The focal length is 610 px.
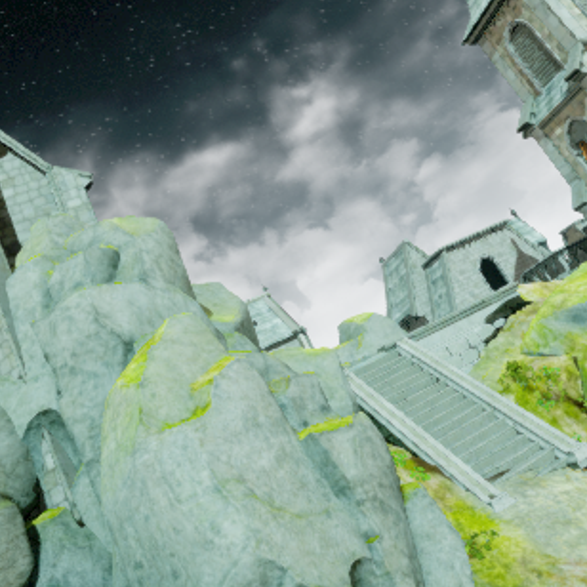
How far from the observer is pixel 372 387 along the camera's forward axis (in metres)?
20.3

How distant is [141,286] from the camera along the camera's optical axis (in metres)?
14.4

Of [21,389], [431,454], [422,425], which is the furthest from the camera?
[422,425]

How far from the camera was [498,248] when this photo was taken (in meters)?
47.2

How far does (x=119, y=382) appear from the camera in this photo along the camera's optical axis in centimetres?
1138

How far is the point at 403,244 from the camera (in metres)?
49.9

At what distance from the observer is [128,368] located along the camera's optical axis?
38.0 ft

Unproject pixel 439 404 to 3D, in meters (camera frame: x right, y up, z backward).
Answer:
(4.21, -3.06, -19.01)

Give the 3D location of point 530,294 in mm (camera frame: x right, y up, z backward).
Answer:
(9068, 186, -24409)

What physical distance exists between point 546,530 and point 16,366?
12.1 m

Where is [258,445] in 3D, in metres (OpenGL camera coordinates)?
(-0.62, -2.41, -10.75)

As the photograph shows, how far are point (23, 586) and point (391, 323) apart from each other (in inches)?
906

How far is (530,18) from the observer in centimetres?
2897

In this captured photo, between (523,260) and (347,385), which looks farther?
(523,260)

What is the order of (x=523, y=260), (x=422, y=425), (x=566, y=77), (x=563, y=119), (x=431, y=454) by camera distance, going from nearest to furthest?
(x=431, y=454) < (x=422, y=425) < (x=566, y=77) < (x=563, y=119) < (x=523, y=260)

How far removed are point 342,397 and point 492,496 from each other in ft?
13.6

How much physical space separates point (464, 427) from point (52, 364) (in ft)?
36.1

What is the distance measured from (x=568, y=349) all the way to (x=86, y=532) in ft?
48.6

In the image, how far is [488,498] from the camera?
50.8 ft

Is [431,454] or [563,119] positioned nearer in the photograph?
[431,454]

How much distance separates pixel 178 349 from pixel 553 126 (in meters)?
25.3

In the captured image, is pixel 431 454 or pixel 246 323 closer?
pixel 431 454

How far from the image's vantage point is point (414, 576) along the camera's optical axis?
11.5 meters
